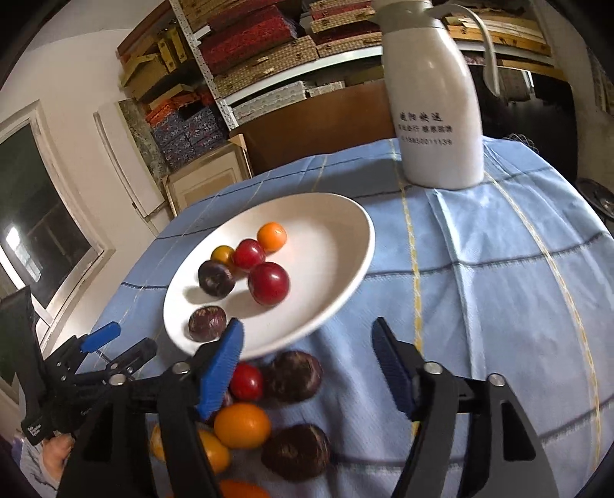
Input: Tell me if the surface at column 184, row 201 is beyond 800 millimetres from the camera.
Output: yes
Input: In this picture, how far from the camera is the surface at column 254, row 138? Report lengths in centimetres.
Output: 109 centimetres
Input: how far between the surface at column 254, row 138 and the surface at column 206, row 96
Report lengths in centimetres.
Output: 53 centimetres
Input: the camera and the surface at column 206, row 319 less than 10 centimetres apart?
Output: no
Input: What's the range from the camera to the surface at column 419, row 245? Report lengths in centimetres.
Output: 23 centimetres
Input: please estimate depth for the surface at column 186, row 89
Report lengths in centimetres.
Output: 112 centimetres
